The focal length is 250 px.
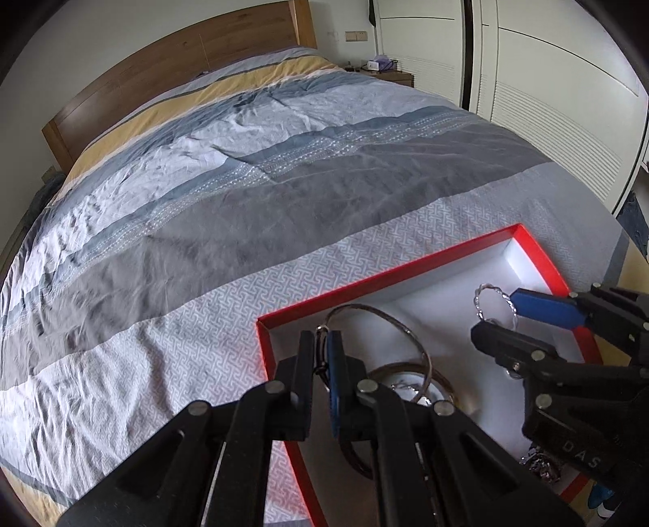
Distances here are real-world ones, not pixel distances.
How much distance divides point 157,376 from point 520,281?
0.307m

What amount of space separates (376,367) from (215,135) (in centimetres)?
55.3

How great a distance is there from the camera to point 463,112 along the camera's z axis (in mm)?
394

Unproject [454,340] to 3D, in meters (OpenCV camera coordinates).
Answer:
(0.089, 0.045, 0.146)

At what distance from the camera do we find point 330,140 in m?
0.336

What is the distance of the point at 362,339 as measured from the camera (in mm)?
156

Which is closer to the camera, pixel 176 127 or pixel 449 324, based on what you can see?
pixel 449 324

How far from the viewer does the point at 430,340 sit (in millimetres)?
149

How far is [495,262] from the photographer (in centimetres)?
17.0

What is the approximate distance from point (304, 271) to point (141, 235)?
25.4cm

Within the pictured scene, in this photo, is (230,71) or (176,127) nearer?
(176,127)

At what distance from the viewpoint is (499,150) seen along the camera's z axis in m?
0.283

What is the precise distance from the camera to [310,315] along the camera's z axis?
0.145m

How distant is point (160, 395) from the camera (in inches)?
5.83

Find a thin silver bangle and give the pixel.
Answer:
(405, 328)

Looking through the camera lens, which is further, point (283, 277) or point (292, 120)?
point (292, 120)

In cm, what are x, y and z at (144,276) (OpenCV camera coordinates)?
(-19.4, 0.4, 22.4)

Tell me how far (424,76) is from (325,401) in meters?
1.662
